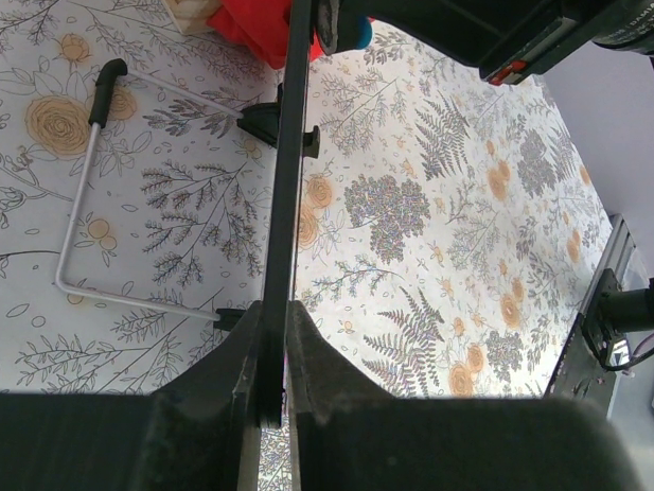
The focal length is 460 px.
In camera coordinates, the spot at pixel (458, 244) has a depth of 521 millimeters.
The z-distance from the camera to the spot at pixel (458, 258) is 514 millimeters.
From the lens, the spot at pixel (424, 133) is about 535 millimeters away.
